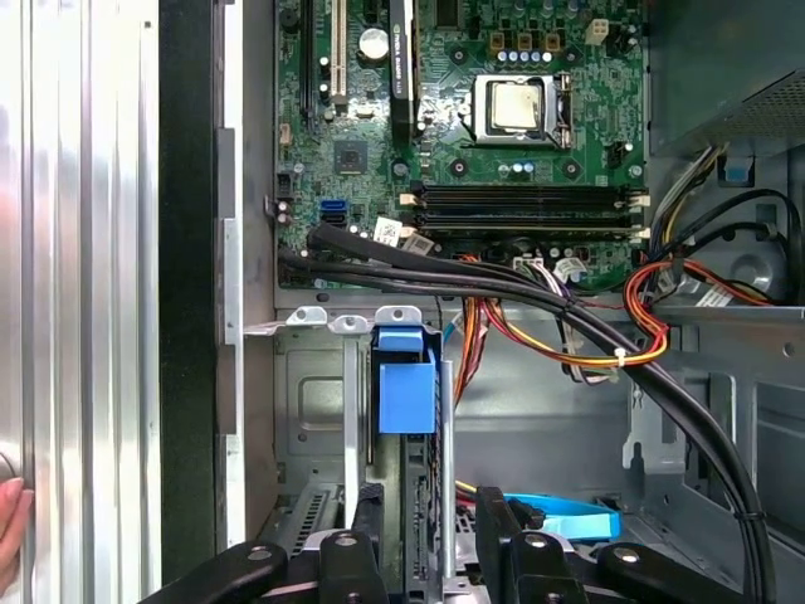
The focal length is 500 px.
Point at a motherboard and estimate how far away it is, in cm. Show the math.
Pixel: (450, 128)
Opposite edges: (277, 144), (643, 144)
Size in the image = 643 - 277 = 366 px
Real size ≈ 24.5 cm
Depth = focal length × real size / size in the image = 500 × 24.5 / 366 = 33.5 cm
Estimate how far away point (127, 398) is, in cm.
34.2
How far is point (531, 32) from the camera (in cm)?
33.0
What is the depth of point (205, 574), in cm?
9.4
